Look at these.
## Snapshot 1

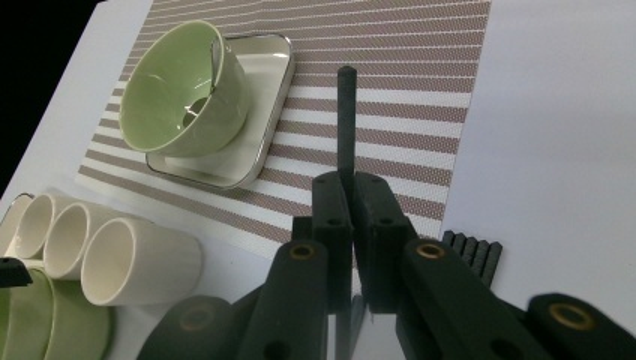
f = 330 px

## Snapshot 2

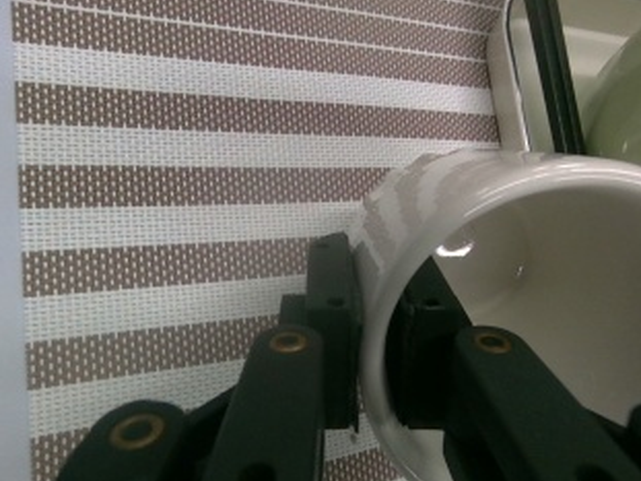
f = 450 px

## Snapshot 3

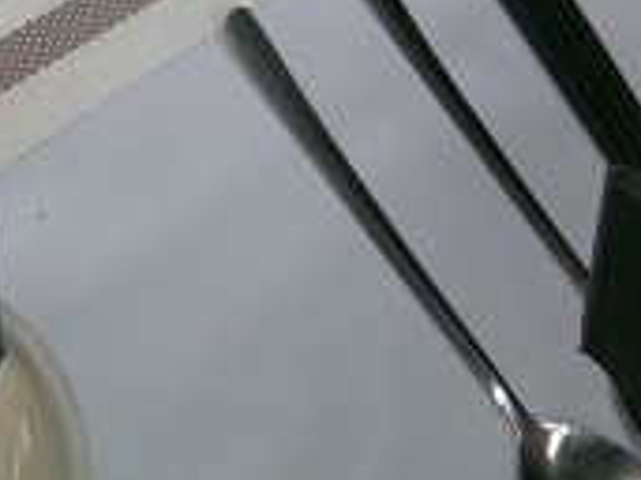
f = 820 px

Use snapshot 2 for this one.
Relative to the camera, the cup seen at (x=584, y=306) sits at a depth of 5.3 inches.
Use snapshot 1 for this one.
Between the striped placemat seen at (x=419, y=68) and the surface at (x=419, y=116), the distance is 1.6 inches.
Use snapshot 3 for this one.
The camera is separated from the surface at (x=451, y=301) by 8.9 inches.
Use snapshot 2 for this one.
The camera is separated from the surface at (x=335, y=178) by 5.8 inches.
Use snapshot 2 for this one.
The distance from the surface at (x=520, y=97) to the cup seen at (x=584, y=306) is 3.1 inches.
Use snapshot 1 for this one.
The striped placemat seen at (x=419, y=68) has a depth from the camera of 9.7 inches.
